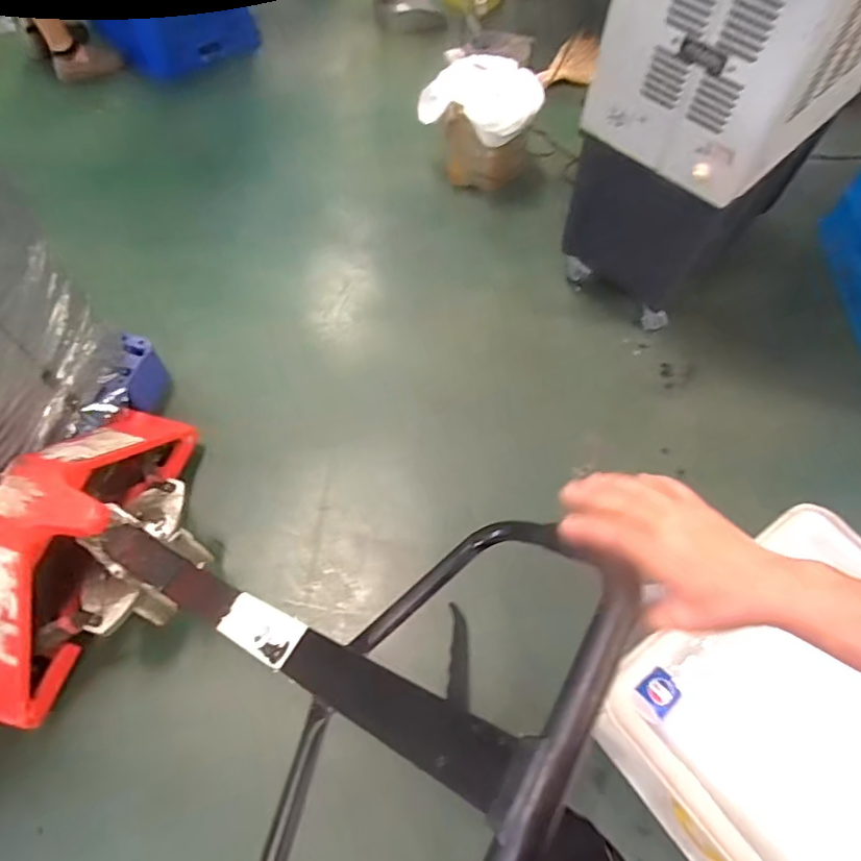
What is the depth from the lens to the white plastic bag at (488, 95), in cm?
165.5
